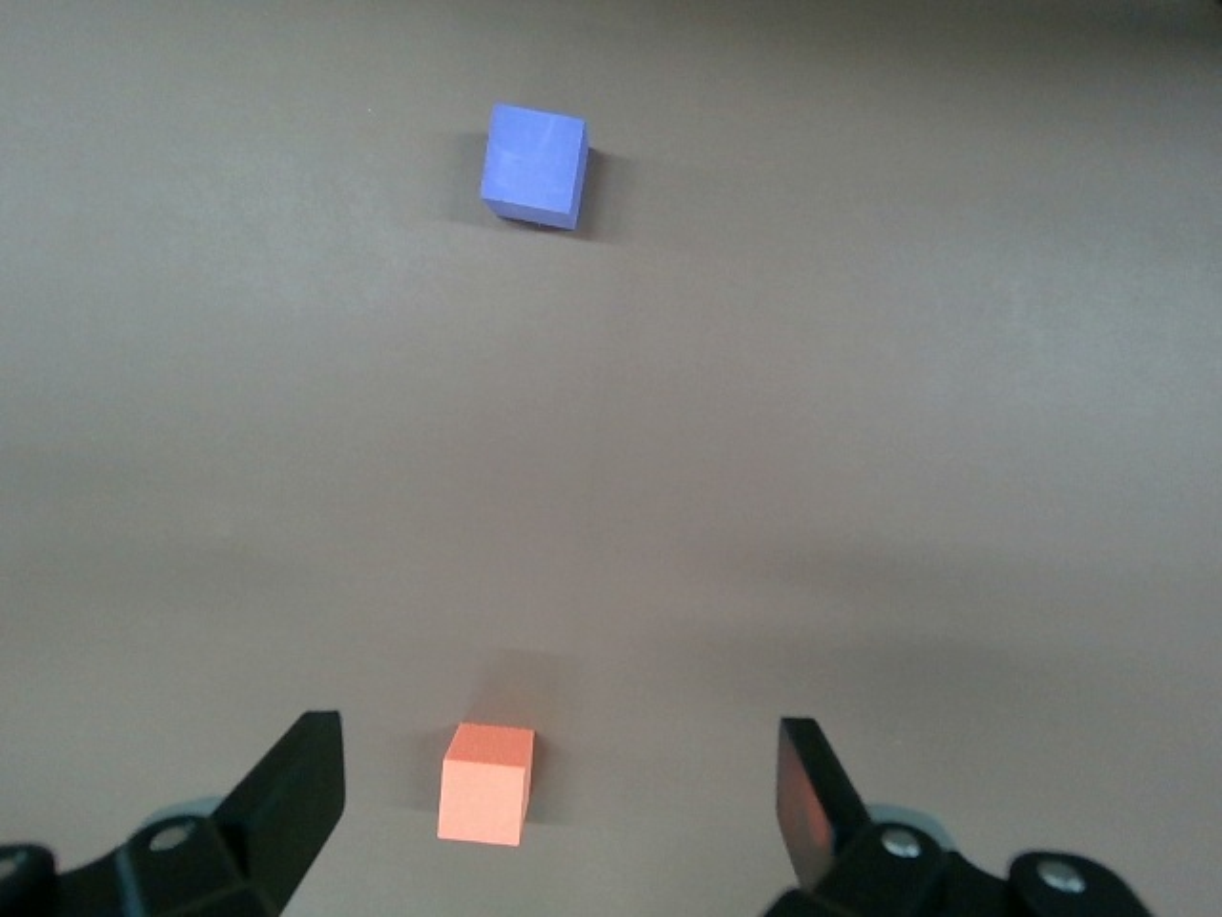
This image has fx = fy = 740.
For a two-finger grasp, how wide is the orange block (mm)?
Roughly 63 mm.
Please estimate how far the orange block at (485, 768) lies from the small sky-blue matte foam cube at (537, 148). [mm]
Roughly 432 mm.
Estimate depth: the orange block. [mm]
Roughly 537 mm.
